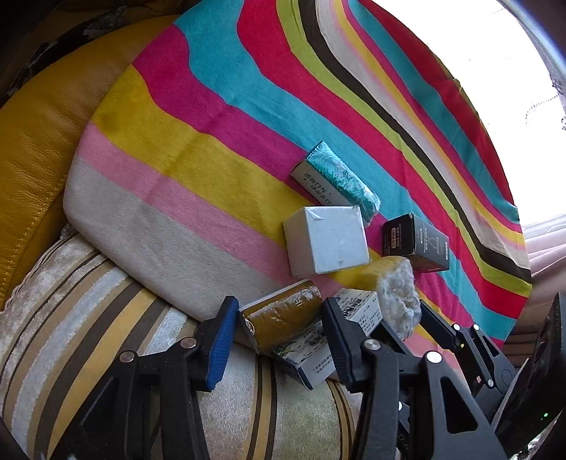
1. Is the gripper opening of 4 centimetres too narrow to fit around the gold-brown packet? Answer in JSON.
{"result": false}
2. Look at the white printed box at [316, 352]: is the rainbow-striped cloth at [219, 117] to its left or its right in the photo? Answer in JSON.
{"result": "left"}
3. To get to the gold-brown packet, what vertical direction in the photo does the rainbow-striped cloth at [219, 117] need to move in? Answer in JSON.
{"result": "down"}
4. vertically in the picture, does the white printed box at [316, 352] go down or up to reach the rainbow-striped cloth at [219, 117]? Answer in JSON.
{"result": "up"}
